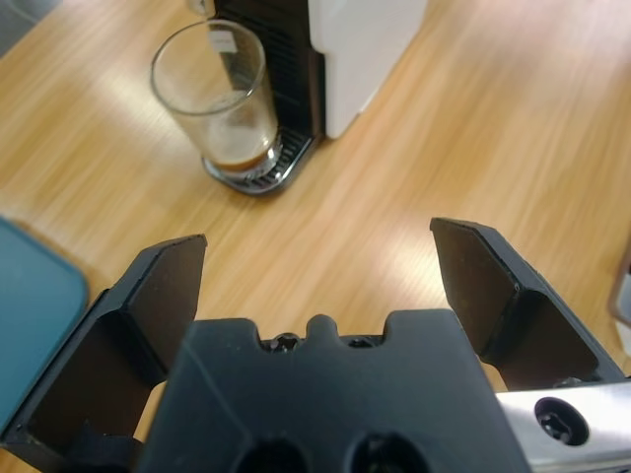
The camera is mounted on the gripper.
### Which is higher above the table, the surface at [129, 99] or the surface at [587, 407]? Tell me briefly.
The surface at [587, 407] is higher.

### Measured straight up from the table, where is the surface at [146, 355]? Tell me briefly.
Its height is 158 mm.

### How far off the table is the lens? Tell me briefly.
It's 243 mm up.

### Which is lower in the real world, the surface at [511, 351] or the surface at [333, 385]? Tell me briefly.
The surface at [511, 351] is lower.

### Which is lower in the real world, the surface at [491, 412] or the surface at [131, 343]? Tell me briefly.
It's the surface at [131, 343].

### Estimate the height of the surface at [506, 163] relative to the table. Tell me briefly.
Its height is 0 mm.

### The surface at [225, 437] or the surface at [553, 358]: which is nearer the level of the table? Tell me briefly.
It's the surface at [553, 358].

